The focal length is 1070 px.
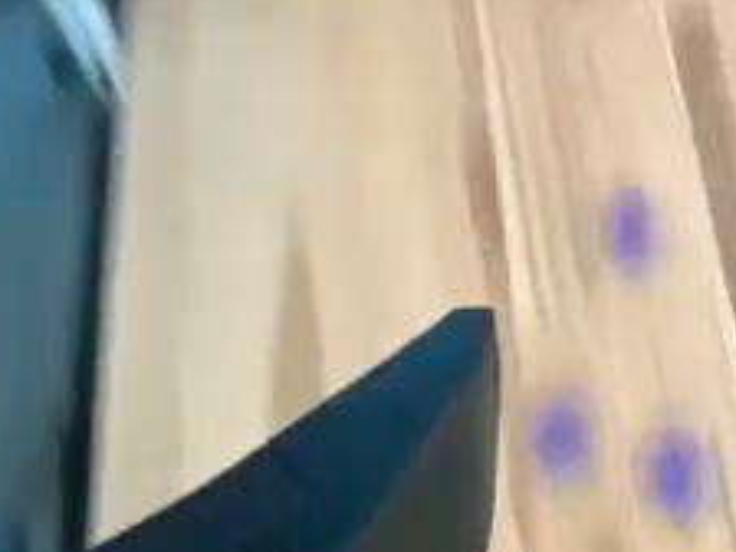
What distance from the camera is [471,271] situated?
17.48 inches

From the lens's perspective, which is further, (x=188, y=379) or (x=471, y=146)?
(x=188, y=379)

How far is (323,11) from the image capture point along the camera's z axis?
1.812 feet

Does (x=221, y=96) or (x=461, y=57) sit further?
(x=221, y=96)

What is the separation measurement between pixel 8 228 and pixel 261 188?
175.8 cm

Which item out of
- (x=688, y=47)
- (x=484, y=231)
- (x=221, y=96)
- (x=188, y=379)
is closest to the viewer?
(x=688, y=47)

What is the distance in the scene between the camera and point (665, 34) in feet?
1.375

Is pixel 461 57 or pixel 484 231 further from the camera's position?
pixel 461 57

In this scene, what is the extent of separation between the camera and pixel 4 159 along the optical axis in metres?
2.270

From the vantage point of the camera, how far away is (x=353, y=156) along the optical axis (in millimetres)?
506

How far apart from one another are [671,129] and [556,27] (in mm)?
82

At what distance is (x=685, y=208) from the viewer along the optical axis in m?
0.389

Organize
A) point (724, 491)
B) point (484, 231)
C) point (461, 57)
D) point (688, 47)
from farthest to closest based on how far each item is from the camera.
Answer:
point (461, 57)
point (484, 231)
point (688, 47)
point (724, 491)

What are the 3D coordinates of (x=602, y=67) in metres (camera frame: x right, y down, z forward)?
(0.098, -0.087, 0.433)

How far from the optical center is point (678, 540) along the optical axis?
0.356 meters

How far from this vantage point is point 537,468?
397 millimetres

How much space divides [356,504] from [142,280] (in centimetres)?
50.9

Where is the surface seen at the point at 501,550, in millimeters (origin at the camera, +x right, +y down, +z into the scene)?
(50, 99, 397)

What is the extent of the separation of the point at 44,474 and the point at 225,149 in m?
0.175

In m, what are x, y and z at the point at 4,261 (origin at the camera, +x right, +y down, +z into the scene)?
(-0.646, -0.036, 2.155)

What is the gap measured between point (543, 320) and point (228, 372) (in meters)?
0.161

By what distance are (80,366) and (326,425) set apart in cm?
51.1

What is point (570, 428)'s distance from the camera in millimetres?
394
